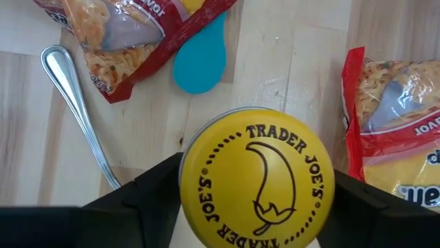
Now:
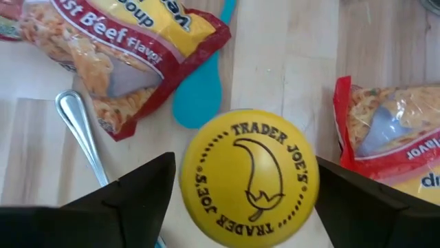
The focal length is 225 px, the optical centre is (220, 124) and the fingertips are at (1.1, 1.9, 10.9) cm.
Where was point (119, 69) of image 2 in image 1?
[117, 19]
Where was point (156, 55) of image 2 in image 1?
[158, 7]
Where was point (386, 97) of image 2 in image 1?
[398, 71]
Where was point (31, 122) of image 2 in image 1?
[13, 80]
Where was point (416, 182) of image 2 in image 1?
[422, 159]
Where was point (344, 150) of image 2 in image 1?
[350, 125]
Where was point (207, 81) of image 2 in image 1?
[211, 45]
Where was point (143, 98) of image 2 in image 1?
[141, 56]
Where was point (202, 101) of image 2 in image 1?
[205, 65]
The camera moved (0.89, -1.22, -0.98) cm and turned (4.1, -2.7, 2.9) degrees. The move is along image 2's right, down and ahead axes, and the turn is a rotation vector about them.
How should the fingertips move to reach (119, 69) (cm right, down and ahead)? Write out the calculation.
Match in image 1: (117, 19)
Lens distortion: small
With the camera's turn undone = (117, 19) rotated by (-4.1, 2.7, -2.9) degrees = (128, 45)
Shift in y = 45 − 69 = -24 px
Pixels from centre = 45 − 124 = -79 px
Depth = (focal length × move down − pixels from centre × move ahead) ÷ shift = (225 × (-1.22) − (-79) × (-0.98)) ÷ (-24) = (-274.5 − 77.42) ÷ (-24) = -351.92 ÷ (-24) = 14.7 cm
Right of the camera = (x − centre x) × depth ÷ focal length = (119 − 220) × 14.7 ÷ 225 = -6.6 cm
Down from the camera = (y − centre y) × depth ÷ focal length = (69 − 124) × 14.7 ÷ 225 = -3.6 cm
Offset = (right, down, depth) − fingertips = (-6.6, -3.6, 14.7) − (1.1, 1.9, 10.9) = (-7.7, -5.5, 3.8) cm
Would closing now pinch that exact spot? no
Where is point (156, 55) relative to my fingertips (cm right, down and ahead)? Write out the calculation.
Match in image 1: (158, 7)
Lens distortion: small
With the camera's turn undone = (158, 7) rotated by (-4.1, 2.7, -2.9) degrees = (166, 31)
Shift in y = 31 − 55 = -24 px
Pixels from centre = 31 − 124 = -93 px
Depth = (focal length × move down − pixels from centre × move ahead) ÷ shift = (225 × (-1.22) − (-93) × (-0.98)) ÷ (-24) = (-274.5 − 91.14) ÷ (-24) = -365.64 ÷ (-24) = 15.2 cm
Right of the camera = (x − centre x) × depth ÷ focal length = (156 − 220) × 15.2 ÷ 225 = -4.3 cm
Down from the camera = (y − centre y) × depth ÷ focal length = (55 − 124) × 15.2 ÷ 225 = -4.7 cm
Offset = (right, down, depth) − fingertips = (-4.3, -4.7, 15.2) − (1.1, 1.9, 10.9) = (-5.4, -6.6, 4.3) cm
Would closing now pinch that exact spot? no
